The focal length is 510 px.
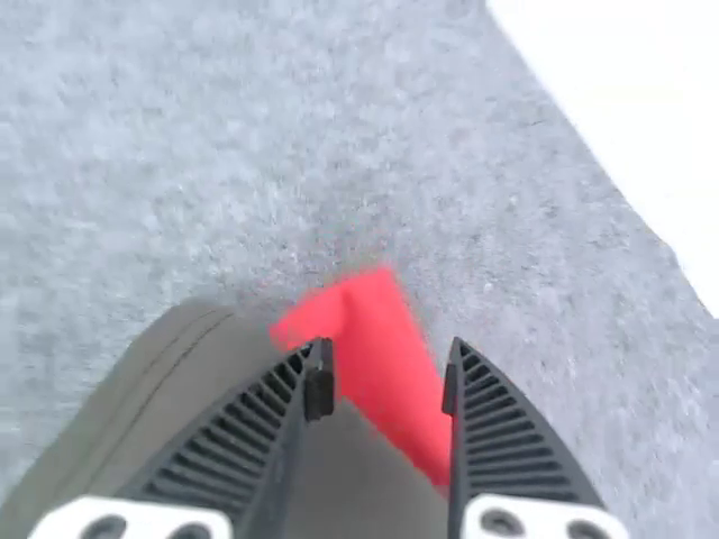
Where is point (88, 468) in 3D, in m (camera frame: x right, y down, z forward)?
(-0.095, 0.067, 0.172)

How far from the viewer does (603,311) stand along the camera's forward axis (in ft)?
1.002

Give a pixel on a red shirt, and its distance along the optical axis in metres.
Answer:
(382,337), 0.254 metres

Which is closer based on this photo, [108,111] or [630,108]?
[108,111]

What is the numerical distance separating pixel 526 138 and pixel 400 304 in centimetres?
16.9

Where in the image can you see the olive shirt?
(169,393)

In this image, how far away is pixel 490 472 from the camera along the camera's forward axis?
8.7 cm

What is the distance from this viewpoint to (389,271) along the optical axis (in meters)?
0.281

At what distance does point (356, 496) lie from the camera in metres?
0.201

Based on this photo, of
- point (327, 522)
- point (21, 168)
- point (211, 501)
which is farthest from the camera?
point (21, 168)

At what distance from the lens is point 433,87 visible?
0.355 meters

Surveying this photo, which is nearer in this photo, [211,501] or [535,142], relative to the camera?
[211,501]

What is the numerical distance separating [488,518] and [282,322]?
0.603 feet

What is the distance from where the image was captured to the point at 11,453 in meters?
0.201

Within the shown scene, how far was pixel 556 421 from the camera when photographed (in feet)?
0.870

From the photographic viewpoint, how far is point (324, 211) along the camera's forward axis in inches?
11.36

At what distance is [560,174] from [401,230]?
0.131m

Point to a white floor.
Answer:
(629, 124)

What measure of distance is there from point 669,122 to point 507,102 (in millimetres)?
125

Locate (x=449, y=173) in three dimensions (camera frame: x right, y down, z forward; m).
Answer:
(0.051, -0.062, 0.324)
